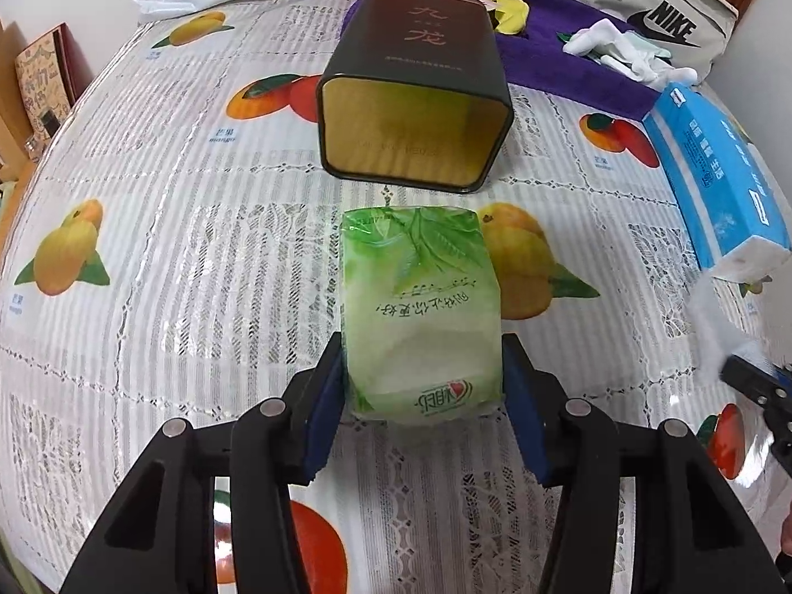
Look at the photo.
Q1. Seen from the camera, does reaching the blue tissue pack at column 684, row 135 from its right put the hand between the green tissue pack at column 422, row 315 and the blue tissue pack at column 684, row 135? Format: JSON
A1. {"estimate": "no"}

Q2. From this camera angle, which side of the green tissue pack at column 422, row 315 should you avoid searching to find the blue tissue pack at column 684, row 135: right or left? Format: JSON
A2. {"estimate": "left"}

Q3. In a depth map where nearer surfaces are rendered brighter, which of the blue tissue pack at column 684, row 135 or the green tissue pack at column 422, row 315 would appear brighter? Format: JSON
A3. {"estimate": "the green tissue pack"}

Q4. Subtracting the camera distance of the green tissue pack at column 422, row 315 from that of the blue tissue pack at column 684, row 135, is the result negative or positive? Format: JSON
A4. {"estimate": "positive"}

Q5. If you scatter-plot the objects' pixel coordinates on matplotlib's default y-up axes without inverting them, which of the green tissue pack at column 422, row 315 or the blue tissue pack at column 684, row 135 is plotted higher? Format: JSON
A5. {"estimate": "the green tissue pack"}

